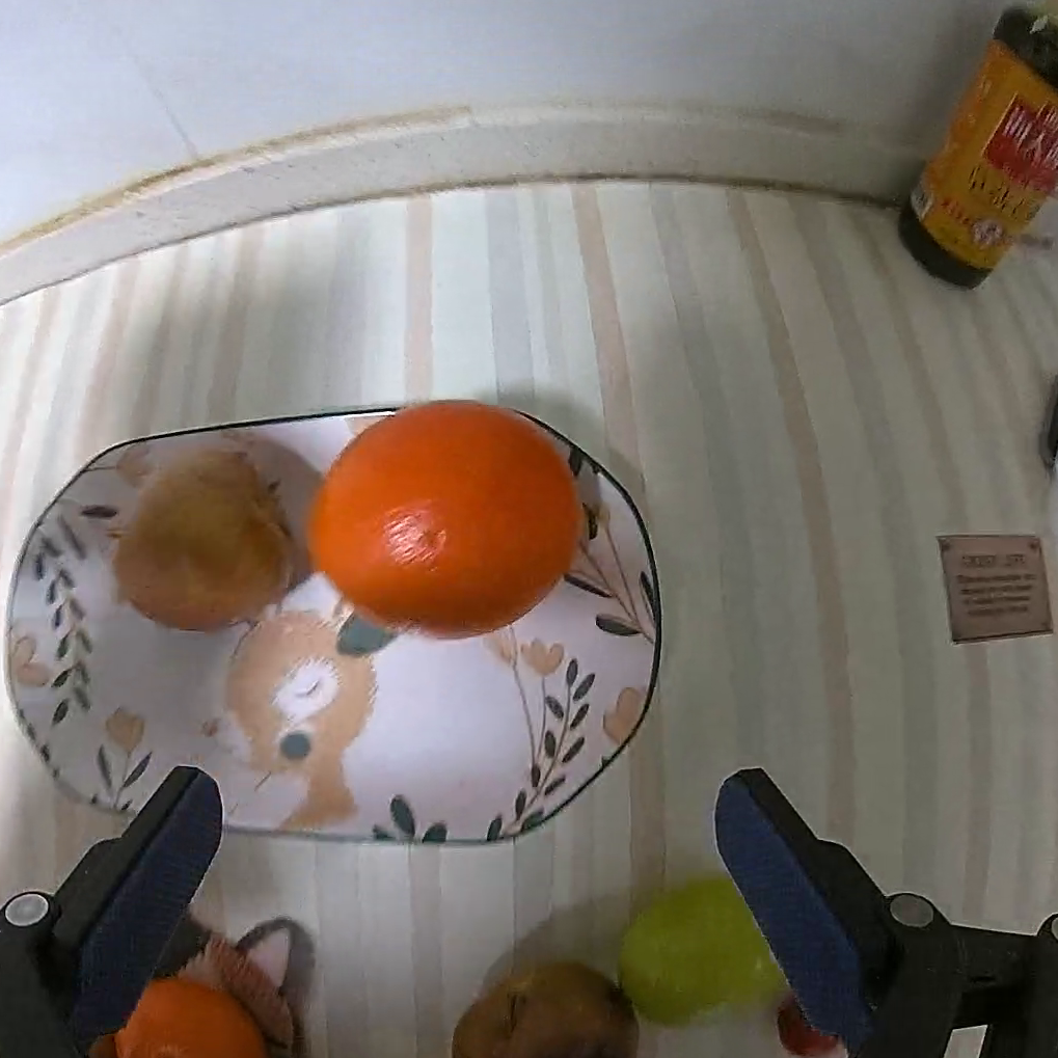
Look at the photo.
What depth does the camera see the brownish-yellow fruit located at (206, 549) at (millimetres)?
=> Maybe 192 mm.
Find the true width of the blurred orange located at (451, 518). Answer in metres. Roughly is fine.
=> It's about 0.08 m across.
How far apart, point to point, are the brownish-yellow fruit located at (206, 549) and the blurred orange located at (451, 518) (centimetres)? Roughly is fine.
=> 8 cm or so.
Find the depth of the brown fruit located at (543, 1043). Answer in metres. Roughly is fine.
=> Depth: 0.16 m.
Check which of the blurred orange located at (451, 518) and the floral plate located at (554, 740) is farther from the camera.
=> the floral plate
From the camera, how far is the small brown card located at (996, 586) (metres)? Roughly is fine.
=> About 0.22 m.
